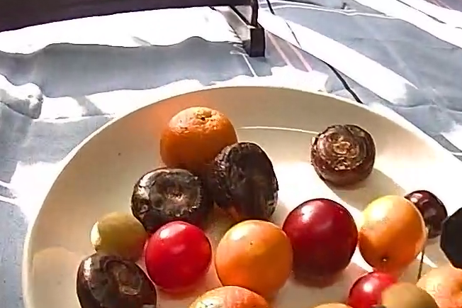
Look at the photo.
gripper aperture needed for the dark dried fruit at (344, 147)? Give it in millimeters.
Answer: 40 millimeters
